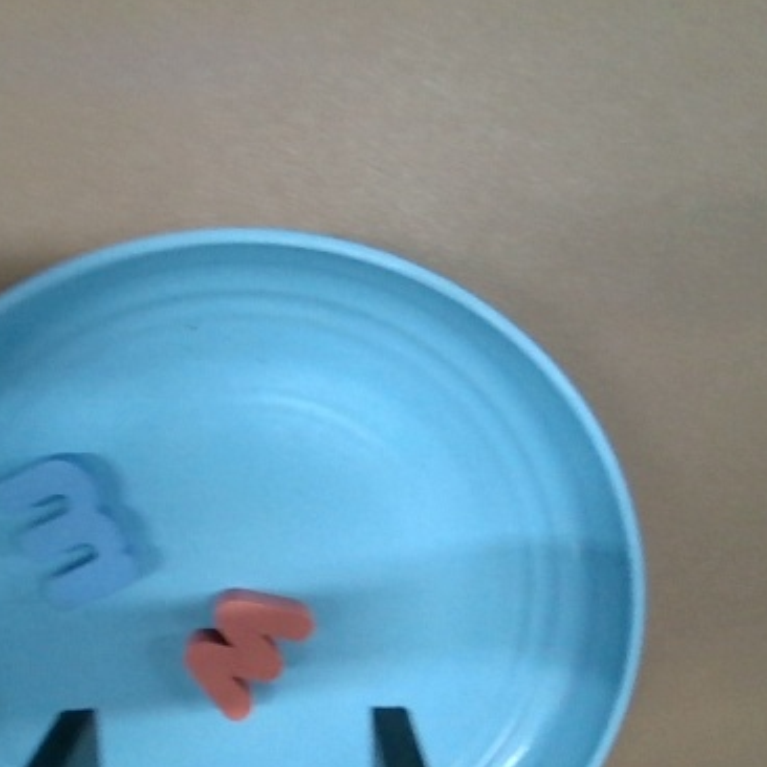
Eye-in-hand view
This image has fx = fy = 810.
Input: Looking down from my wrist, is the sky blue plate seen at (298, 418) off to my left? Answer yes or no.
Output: No.
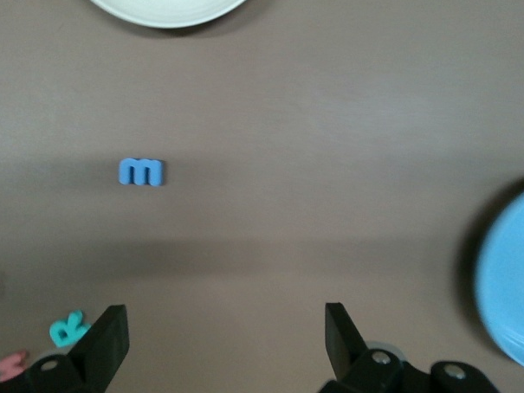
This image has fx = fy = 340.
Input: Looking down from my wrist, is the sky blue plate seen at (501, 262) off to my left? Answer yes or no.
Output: No.
